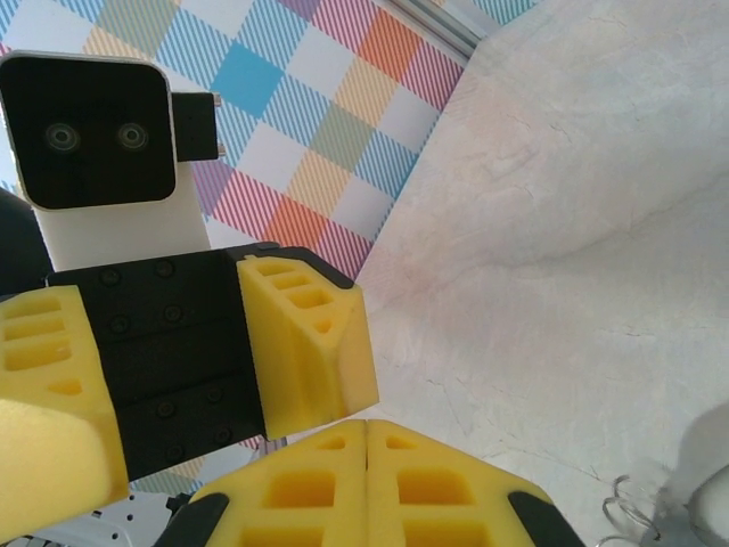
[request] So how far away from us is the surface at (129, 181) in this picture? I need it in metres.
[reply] 0.139 m
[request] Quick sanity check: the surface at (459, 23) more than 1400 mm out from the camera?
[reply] No
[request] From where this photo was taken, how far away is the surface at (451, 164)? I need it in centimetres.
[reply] 59.4 cm
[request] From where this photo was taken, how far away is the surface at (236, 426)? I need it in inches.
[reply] 6.0 in
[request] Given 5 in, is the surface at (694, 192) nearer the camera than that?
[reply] No
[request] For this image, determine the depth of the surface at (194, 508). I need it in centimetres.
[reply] 6.1 cm
